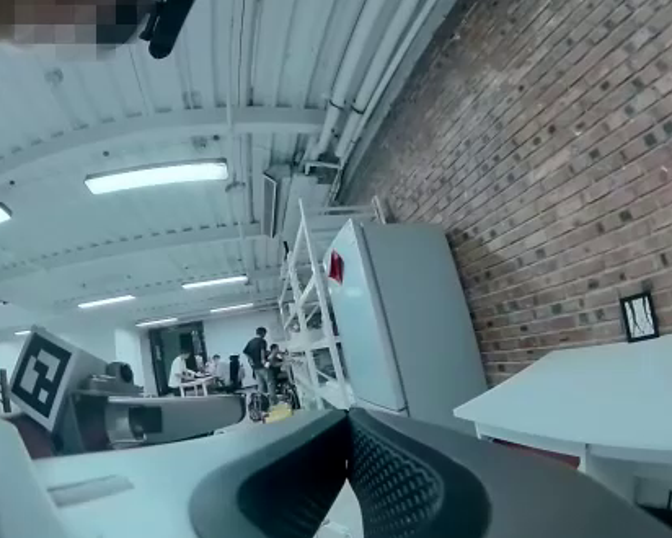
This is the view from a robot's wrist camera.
**Question:** please estimate depth for the point at (x=172, y=225)
(Unit: m) Number only.
**Answer:** 3.04

**Question:** Let me know the depth of the point at (x=411, y=237). (Unit: m) Number only.
**Answer:** 1.19

**Question:** Does the point at (x=330, y=124) or the point at (x=209, y=225) sit farther from the camera?
**Answer:** point at (x=209, y=225)

**Question:** What's the depth of the point at (x=193, y=356) in this frame? (Unit: m) Number only.
**Answer:** 4.38

**Question:** Kindly provide the distance between the point at (x=172, y=225) and the point at (x=411, y=237). (Unit: m) Number only.
**Answer:** 3.23

